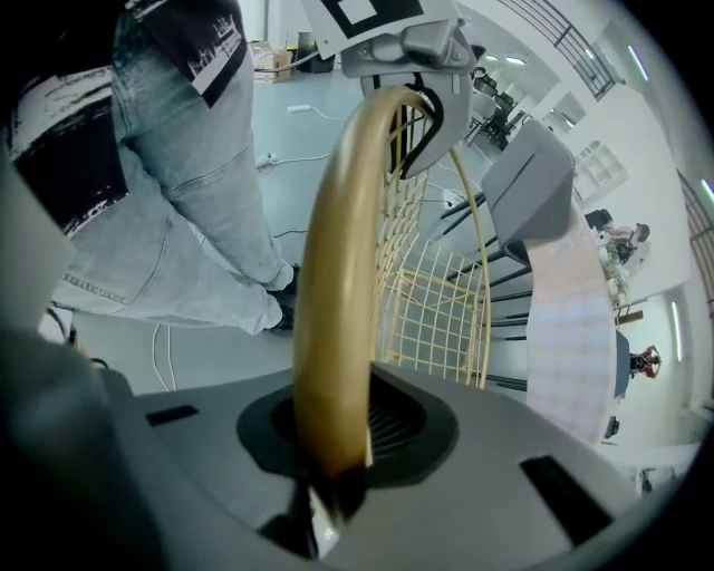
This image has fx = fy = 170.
What's the distance from my viewpoint to the spot at (492,384)? I need it in cm. Leave out the unit.
82.5
What's the spatial distance between the spot at (344,245) and the spot at (492,384)? I need it in cm. Leave out the unit.
139.7
What's the distance to the spot at (432,148) from the camera position? I need it in cm. Leave out the unit.
11.0
Which one's nearer, the spot at (476,241) or the spot at (308,166)?
spot at (308,166)
